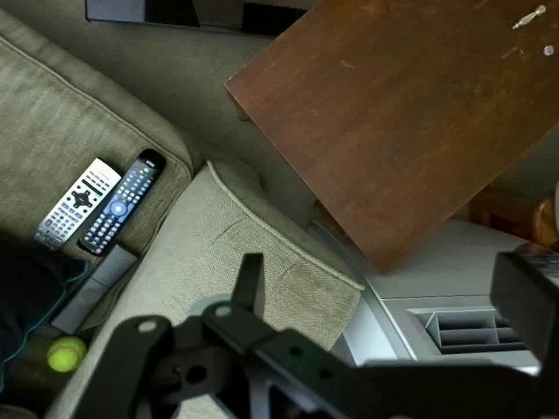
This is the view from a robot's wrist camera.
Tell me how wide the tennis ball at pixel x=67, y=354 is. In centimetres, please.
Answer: about 5.9 centimetres
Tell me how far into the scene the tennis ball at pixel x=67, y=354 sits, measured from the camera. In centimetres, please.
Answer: about 75.5 centimetres
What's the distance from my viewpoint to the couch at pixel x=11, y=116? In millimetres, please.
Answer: about 711 millimetres
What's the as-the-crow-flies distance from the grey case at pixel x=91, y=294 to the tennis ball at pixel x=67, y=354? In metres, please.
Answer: about 0.109 metres
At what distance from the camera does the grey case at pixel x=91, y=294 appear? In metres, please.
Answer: about 0.776 metres
